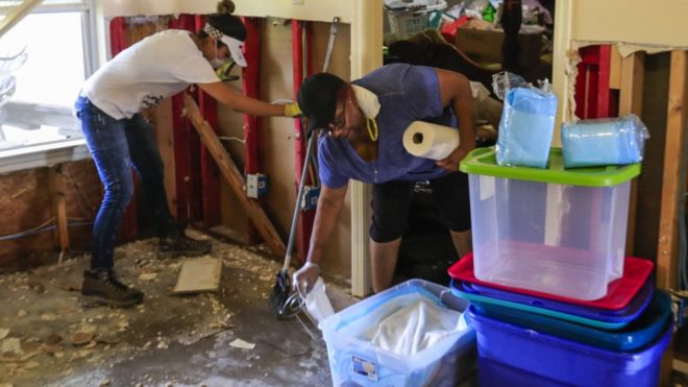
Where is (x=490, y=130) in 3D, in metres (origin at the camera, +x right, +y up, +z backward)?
(0.63, 0.27, -3.34)

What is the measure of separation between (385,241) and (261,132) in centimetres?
113

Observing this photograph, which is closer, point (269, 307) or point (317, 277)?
point (317, 277)

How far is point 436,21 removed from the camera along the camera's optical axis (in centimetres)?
507

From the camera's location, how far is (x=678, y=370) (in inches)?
105

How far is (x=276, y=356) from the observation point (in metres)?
3.07

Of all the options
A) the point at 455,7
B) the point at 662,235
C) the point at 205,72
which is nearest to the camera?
the point at 662,235

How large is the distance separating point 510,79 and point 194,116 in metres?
2.21

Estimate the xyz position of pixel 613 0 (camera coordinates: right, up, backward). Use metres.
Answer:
(0.84, 0.60, -2.44)

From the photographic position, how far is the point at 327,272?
12.5 ft

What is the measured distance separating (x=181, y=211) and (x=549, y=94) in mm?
2813

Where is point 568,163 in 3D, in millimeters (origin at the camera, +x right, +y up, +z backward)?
(620, 83, -2150)

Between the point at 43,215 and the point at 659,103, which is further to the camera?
the point at 43,215

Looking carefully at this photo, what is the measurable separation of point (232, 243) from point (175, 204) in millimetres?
490

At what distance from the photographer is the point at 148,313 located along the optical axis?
3473 mm

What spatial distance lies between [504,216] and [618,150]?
1.20ft

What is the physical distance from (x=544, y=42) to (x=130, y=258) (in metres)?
2.61

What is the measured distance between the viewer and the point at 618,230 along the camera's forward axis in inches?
86.7

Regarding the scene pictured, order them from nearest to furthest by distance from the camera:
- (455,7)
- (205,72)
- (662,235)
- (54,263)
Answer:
1. (662,235)
2. (205,72)
3. (54,263)
4. (455,7)

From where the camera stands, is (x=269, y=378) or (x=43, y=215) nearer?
(x=269, y=378)

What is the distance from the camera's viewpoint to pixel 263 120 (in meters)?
4.05

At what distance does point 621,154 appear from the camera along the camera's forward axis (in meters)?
2.13

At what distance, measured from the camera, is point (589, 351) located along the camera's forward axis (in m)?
2.15
